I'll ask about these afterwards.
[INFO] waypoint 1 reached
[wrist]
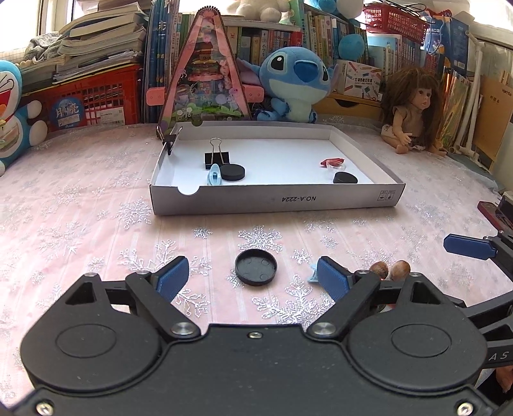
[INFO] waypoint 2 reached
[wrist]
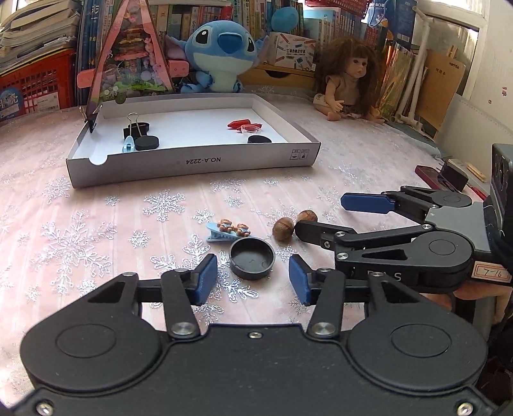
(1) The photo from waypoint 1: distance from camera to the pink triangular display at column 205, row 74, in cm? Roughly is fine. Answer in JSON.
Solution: {"result_cm": 38}
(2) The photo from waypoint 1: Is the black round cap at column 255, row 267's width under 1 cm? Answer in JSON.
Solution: {"result": false}
